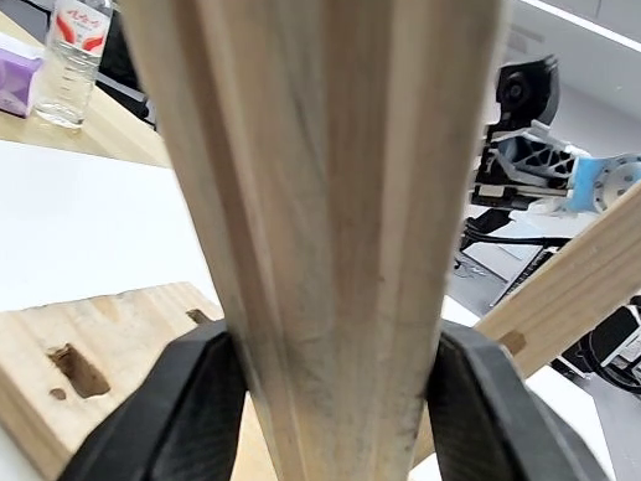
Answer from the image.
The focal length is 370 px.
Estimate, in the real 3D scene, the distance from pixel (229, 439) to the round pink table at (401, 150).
no round pink table visible
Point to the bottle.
(77, 46)
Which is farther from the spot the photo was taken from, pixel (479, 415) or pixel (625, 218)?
pixel (625, 218)
